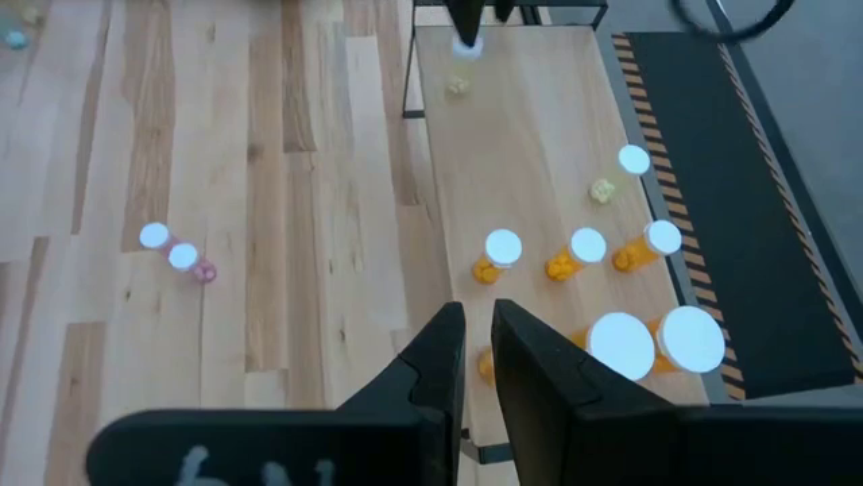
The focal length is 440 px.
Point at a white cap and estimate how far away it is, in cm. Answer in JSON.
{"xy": [622, 348], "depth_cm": 28.7}
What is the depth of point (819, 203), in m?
1.658
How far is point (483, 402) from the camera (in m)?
0.331
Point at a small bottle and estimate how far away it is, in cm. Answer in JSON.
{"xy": [657, 243], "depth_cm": 32.5}
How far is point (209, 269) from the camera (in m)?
0.481
